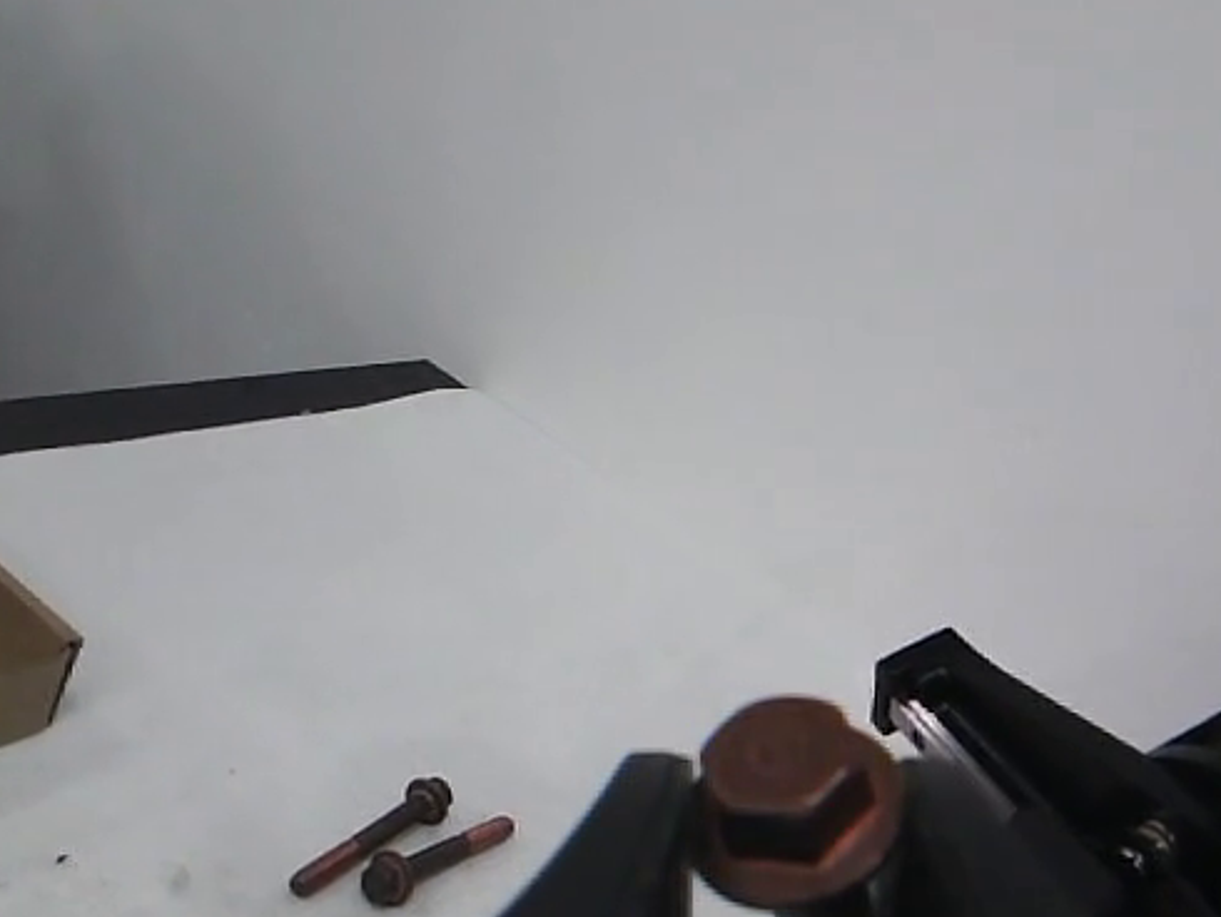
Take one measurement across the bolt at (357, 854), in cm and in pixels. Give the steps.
Physical span ≈ 7.1 cm
Edges: (301, 899), (446, 785)
Apparent span = √((446 − 301)² + (899 − 785)²) = 184 px
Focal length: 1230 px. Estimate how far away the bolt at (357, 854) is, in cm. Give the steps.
Depth = focal length × physical span / apparent span = 1230 × 7.1 / 184 = 47.5 cm
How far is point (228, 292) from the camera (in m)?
0.996
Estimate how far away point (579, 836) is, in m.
0.098
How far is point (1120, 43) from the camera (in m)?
0.634
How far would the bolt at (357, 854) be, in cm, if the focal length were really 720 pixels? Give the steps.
Depth = focal length × physical span / apparent span = 720 × 7.1 / 184 = 27.8 cm
